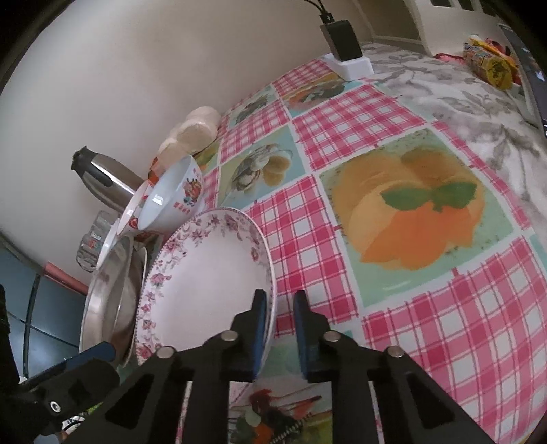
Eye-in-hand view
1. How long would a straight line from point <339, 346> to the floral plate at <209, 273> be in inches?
5.6
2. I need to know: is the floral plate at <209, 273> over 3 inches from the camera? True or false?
true
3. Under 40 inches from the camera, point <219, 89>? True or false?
true
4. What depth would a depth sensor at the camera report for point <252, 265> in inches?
6.1
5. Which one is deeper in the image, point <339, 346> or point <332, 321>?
point <332, 321>
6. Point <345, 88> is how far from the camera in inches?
8.7
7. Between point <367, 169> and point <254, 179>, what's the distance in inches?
4.9
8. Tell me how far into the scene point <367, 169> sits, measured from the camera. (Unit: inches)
5.8
